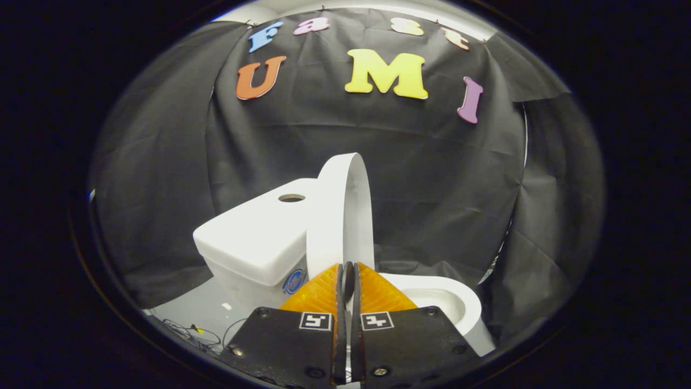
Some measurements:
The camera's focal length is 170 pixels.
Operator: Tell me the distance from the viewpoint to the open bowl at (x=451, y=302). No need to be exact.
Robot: 33 cm.
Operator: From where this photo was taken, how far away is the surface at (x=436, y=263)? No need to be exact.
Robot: 91 cm.
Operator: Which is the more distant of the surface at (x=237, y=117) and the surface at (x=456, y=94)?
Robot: The surface at (x=237, y=117).
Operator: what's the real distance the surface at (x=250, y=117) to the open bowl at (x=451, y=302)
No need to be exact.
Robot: 124 cm.
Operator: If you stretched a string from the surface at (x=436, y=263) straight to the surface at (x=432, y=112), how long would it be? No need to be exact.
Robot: 97 cm.
